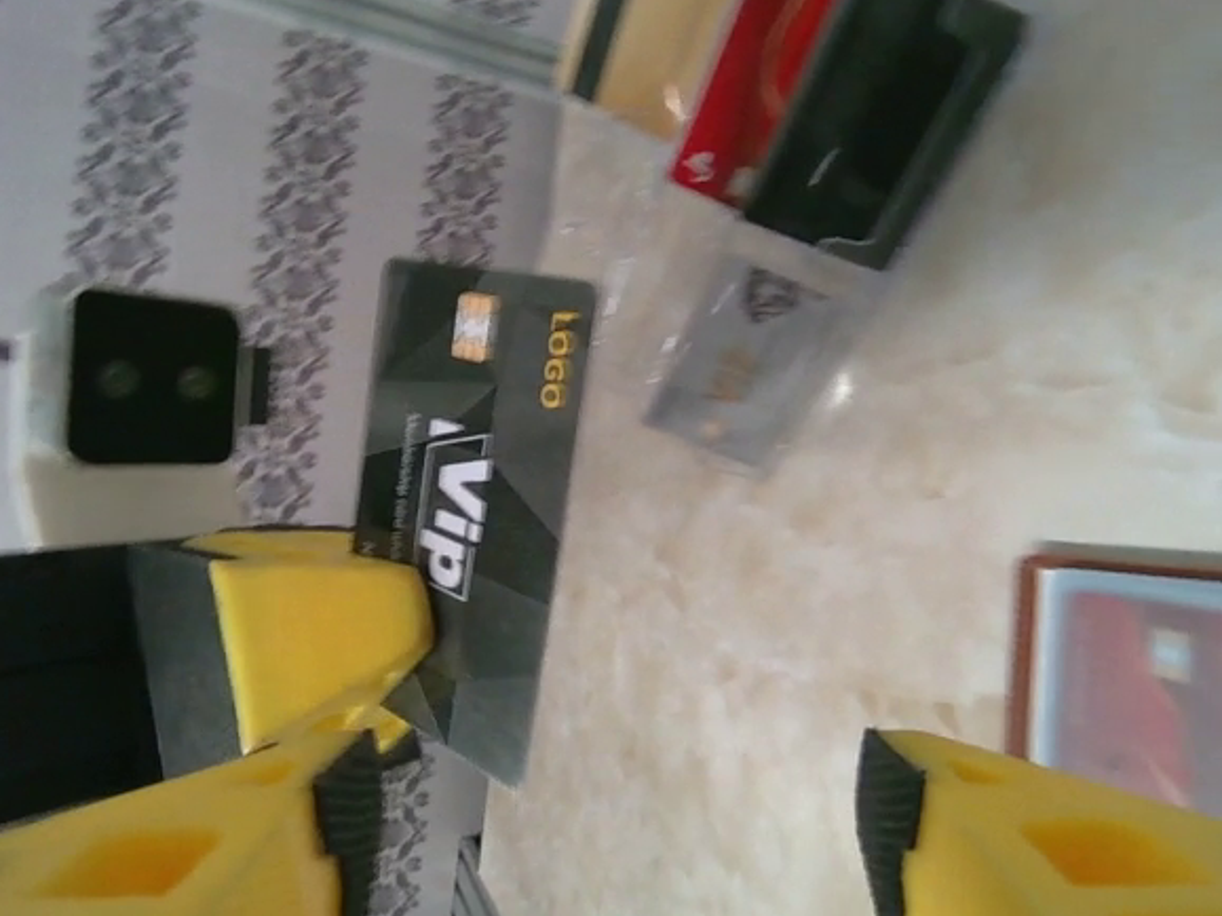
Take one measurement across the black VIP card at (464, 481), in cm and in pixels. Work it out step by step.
Physical size ≈ 8.4 cm
Edge pixels: (431, 733), (492, 271)
Size in the image = √((492 - 431)² + (733 - 271)²) = 466 px
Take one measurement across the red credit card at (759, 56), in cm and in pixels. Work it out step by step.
Physical size ≈ 2.7 cm
Edge pixels: (726, 40), (798, 76)
Size in the image = √((798 - 726)² + (76 - 40)²) = 80 px
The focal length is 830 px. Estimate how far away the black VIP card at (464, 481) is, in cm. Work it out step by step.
Distance = focal length × physical size / size in the image = 830 × 8.4 / 466 = 15.0 cm
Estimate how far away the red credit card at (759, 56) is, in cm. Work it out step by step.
Distance = focal length × physical size / size in the image = 830 × 2.7 / 80 = 28.0 cm
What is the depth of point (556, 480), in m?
0.133
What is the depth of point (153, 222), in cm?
66.8
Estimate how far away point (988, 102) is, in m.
0.265
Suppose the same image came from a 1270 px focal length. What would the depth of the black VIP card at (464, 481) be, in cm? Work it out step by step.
Distance = focal length × physical size / size in the image = 1270 × 8.4 / 466 = 22.9 cm
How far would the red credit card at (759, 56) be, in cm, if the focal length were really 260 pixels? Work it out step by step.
Distance = focal length × physical size / size in the image = 260 × 2.7 / 80 = 8.8 cm
